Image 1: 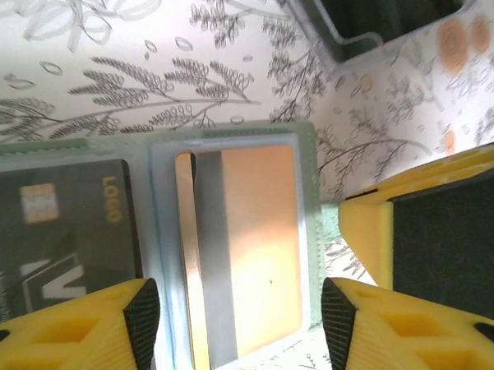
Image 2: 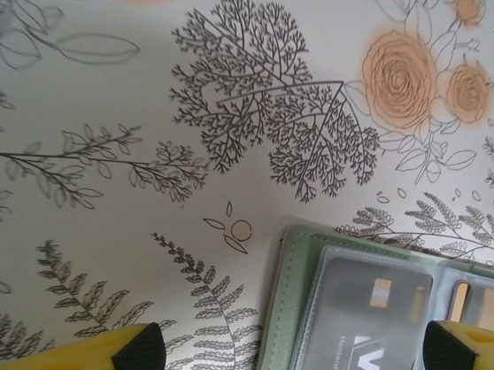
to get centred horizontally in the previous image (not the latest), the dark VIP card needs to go right.
